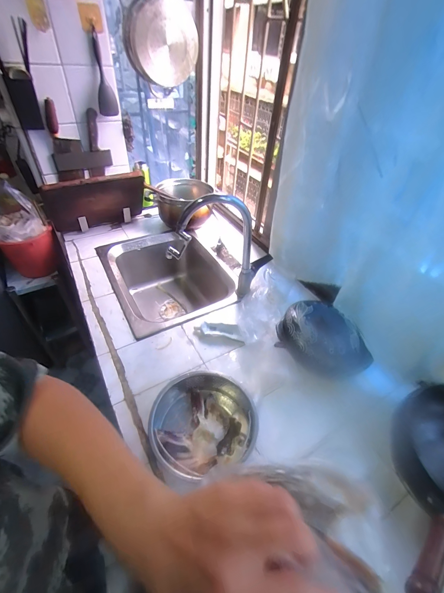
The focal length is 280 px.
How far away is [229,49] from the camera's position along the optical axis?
45.88 inches

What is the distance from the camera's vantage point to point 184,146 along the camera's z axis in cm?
132.3

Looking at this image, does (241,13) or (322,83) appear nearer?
(322,83)

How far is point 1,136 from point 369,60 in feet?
3.718

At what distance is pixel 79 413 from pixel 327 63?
0.815 meters

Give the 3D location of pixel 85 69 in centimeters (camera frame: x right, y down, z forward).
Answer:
(-44.5, -73.9, 89.9)

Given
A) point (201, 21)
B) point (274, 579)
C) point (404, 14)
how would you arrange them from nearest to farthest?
1. point (274, 579)
2. point (404, 14)
3. point (201, 21)

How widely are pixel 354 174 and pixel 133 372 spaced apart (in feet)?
2.372

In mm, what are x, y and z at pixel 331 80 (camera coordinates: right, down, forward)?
(245, -486, 621)

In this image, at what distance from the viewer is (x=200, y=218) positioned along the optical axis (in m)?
1.122

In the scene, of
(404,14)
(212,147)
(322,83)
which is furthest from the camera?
(212,147)

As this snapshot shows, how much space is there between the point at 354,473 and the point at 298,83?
905mm

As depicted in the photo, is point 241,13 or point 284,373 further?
point 241,13

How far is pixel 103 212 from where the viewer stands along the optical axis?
3.554 ft

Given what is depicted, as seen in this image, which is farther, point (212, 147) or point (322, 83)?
point (212, 147)

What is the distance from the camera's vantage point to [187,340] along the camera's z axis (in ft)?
2.531

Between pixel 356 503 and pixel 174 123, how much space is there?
1.455m

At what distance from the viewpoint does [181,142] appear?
127.6cm

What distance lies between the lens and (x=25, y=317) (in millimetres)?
1155

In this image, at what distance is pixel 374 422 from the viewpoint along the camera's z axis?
61.8cm

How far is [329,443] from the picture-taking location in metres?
0.630

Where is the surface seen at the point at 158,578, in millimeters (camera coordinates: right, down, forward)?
(-45, 200, 195)

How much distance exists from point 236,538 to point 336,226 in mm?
718
